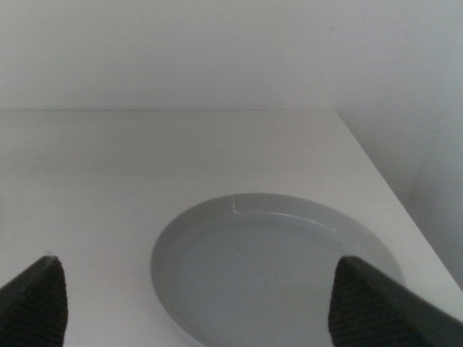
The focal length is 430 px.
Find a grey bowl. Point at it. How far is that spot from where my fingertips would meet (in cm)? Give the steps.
Where the fingertips would meet: at (196, 293), depth ≈ 11.9 cm
Grey bowl: at (277, 265), depth ≈ 35.2 cm
Ahead = object depth - fingertip depth = 35.2 - 11.9 = 23.3 cm
Right of the fingertips ≈ 8.0 cm
Down from the fingertips ≈ 4.0 cm
Straight-line distance = √(ahead² + right² + down²) = √(23.3² + 8.0² + 4.0²) = 25.0 cm
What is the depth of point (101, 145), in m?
0.542
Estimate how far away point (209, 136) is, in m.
0.562
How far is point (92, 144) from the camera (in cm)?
54.4
